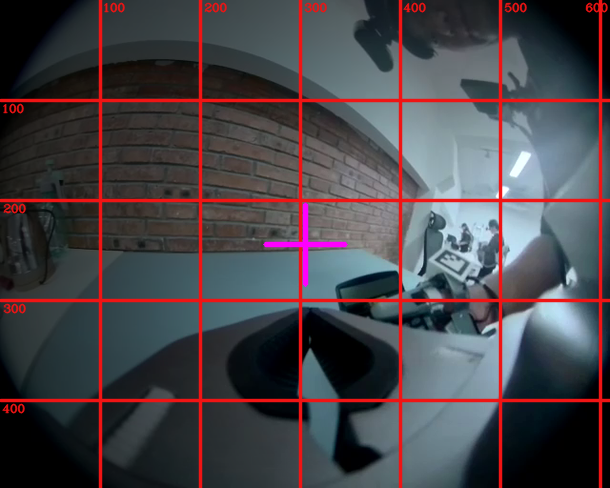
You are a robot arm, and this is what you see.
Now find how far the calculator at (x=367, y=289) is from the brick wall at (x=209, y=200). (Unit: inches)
Around 20 in
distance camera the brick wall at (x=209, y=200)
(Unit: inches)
Around 17 in
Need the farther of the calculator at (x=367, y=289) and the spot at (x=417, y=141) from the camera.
The spot at (x=417, y=141)
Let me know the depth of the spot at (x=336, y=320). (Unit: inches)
Around 3 in
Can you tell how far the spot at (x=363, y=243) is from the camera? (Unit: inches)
Around 38 in
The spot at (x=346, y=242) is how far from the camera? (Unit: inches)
Around 34 in
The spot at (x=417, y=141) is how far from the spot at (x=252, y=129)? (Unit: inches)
Around 46 in
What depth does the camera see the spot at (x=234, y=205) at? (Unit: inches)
Around 19 in
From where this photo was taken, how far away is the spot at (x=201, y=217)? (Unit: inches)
Around 17 in
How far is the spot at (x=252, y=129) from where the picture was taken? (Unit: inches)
Around 17 in
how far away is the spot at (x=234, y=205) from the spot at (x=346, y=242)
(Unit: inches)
Around 25 in
